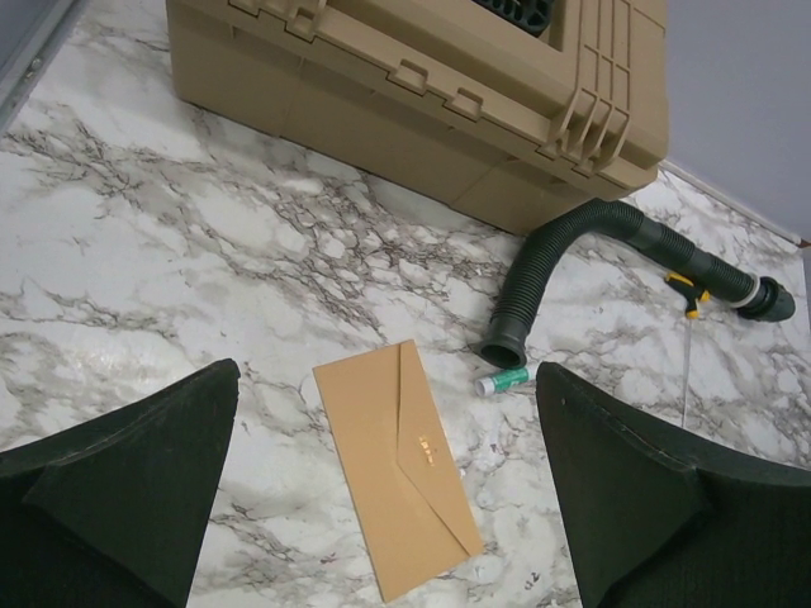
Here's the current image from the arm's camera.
For this image, determine the depth of the envelope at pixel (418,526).
Answer: Around 18.5 inches.
For this image, determine the depth of the teal-and-white glue stick.
Answer: Around 20.9 inches.
Sideways distance, fingertips to the envelope?
Answer: Right: 0.6 inches.
